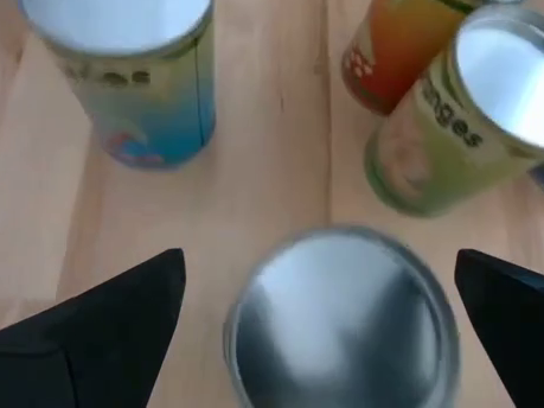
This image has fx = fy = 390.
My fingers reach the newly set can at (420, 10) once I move 1.9 inches to the right, 2.9 inches up and 4.0 inches forward.
